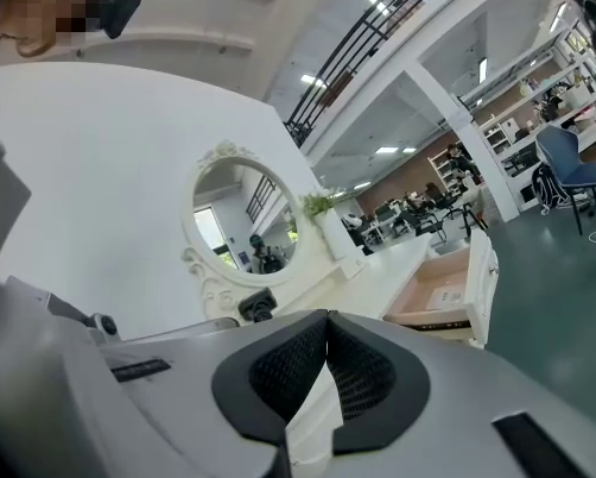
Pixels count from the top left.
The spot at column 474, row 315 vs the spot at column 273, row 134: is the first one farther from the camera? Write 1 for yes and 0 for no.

0

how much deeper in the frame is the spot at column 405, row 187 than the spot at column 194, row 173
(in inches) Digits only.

153.3

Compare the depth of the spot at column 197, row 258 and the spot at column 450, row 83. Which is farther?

spot at column 450, row 83

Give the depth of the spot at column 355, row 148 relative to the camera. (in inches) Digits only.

138.6

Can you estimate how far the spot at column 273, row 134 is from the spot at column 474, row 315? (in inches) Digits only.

48.4

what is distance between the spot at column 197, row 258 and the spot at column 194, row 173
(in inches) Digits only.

13.9

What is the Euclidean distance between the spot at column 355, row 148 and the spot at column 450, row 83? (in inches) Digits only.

97.2

